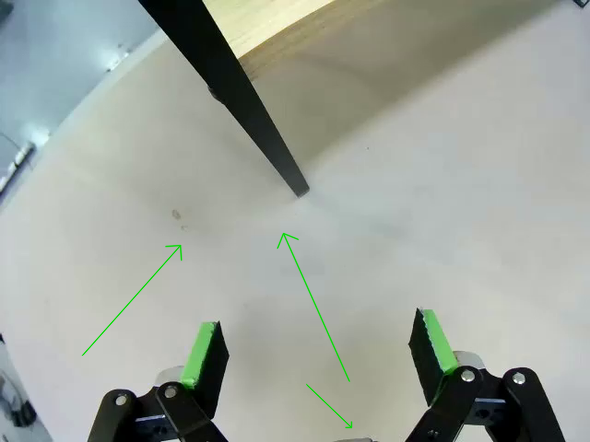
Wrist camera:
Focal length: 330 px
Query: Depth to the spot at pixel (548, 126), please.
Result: Around 217 millimetres
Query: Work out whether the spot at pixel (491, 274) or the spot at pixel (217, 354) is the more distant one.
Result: The spot at pixel (491, 274)
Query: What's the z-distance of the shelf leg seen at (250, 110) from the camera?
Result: Around 114 millimetres
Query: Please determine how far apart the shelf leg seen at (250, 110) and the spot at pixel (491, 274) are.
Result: Around 204 millimetres
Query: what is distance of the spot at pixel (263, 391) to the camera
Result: Around 229 millimetres
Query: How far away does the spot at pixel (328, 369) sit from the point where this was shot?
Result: Around 224 millimetres
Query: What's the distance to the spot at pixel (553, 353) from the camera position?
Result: Around 198 millimetres
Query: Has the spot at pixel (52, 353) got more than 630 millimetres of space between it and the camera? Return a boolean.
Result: False
